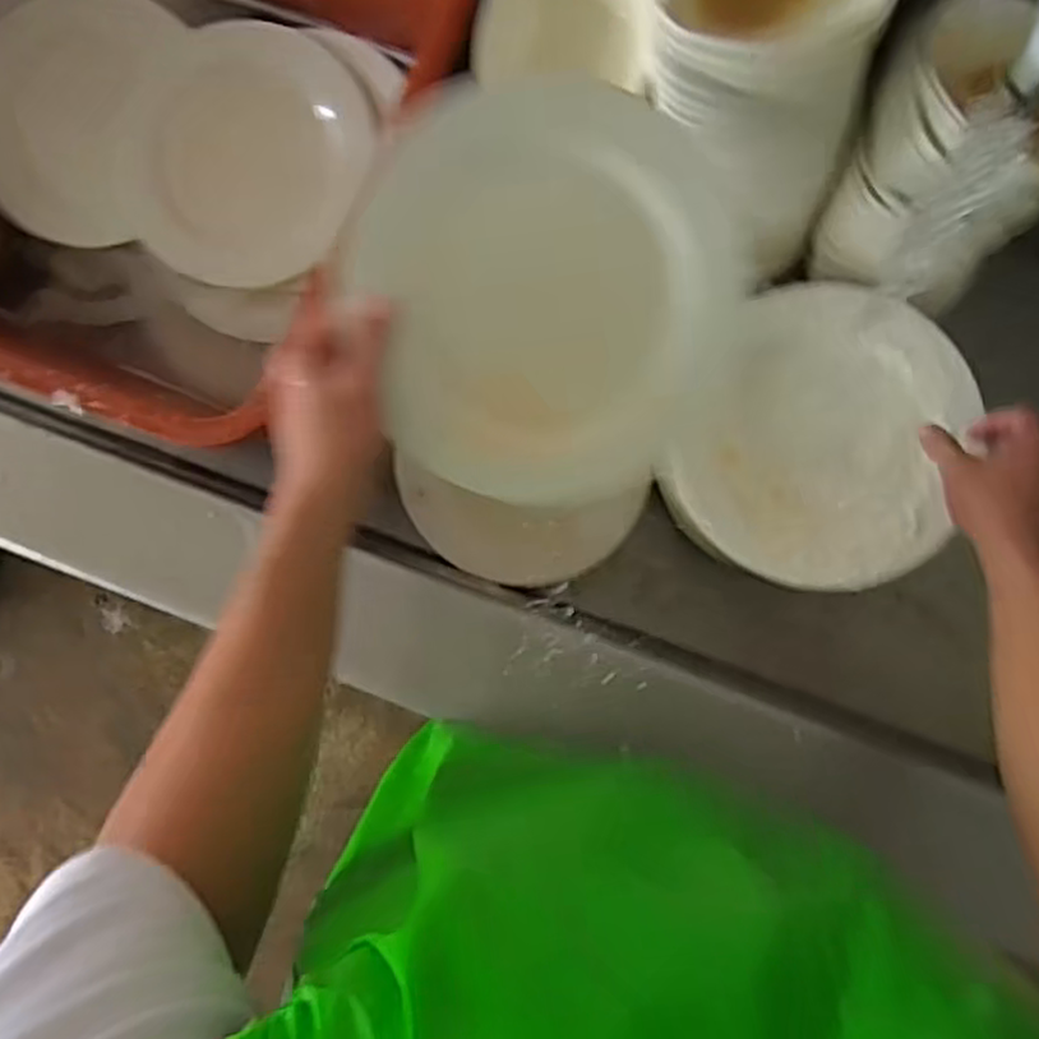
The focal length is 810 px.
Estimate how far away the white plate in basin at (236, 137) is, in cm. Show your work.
Edges: (251, 21), (251, 288)
Actual size ~ 24.3 cm
Apparent size = 288 - 21 = 267 px
Distance = focal length * actual size / apparent size = 810 * 24.3 / 267 = 73.7 cm
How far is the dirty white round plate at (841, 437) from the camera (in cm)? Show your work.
Edges: (908, 303), (756, 576)
Actual size ~ 24.9 cm
Apparent size = sqrt((908 - 756)**2 + (576 - 303)**2) = 312 px
Distance = focal length * actual size / apparent size = 810 * 24.9 / 312 = 64.6 cm
